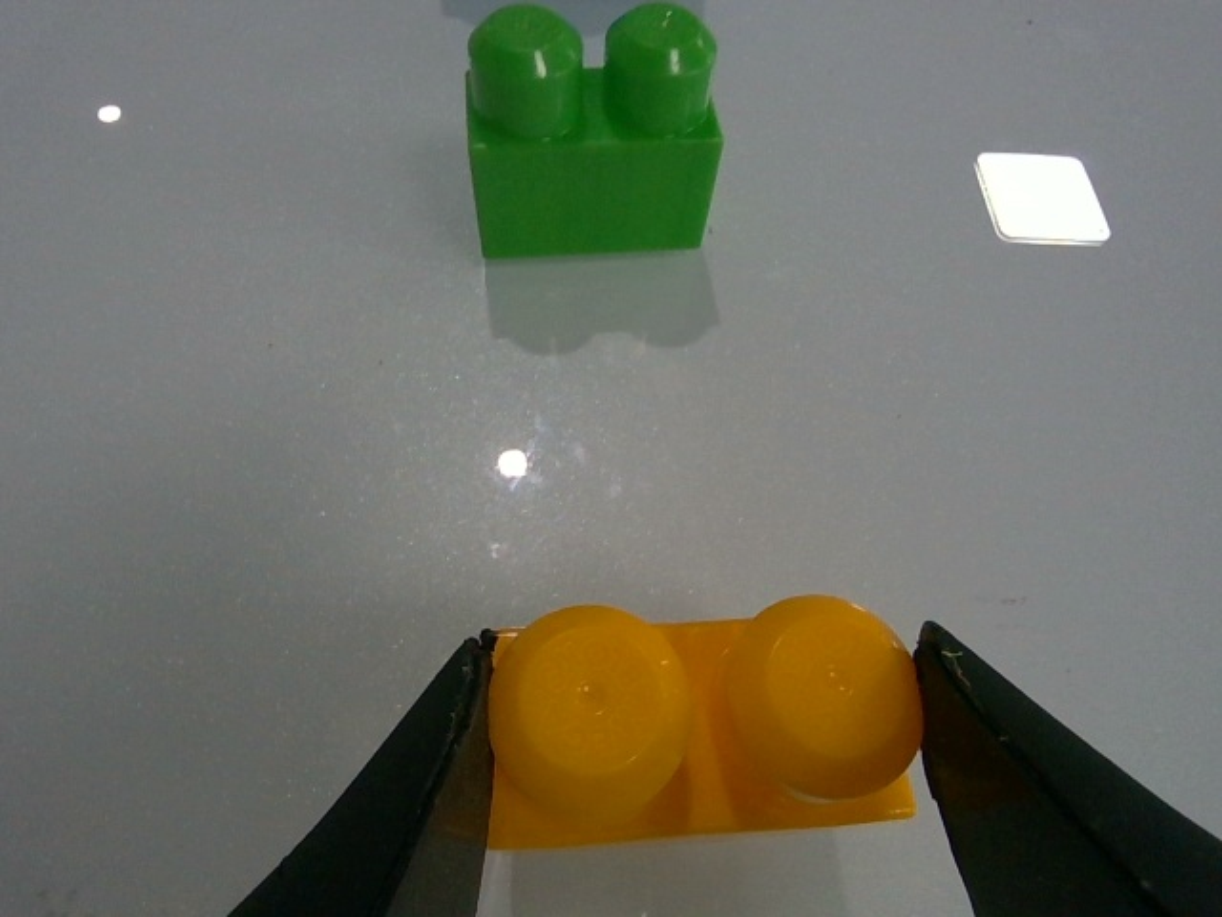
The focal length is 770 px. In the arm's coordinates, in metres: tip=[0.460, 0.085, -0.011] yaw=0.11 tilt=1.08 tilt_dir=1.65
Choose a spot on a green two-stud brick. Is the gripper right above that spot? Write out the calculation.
Green two-stud brick: at (598, 142)
Spot straight below the gripper: (678, 630)
Offset right in the image ~ -0.013 m
Offset up in the image ~ 0.130 m
Image right, in the arm's axes = (cos(yaw), sin(yaw)) = (cos(0.11), sin(0.11)) = (0.994, 0.110)
Image up, in the arm's axes = (-sin(yaw), cos(yaw)) = (-0.110, 0.994)
Move = offset right * image right + offset up * image up = -0.013 * (0.994, 0.110) + 0.130 * (-0.110, 0.994) = (-0.027, 0.128) m
Goal = tip + move = (0.460, 0.085) + (-0.027, 0.128) = (0.433, 0.213) m
Distance to move = sqrt((-0.027)**2 + 0.128**2) = 0.131 m
Lined up (within 0.02 m)? 0.131 >= 0.02, so no
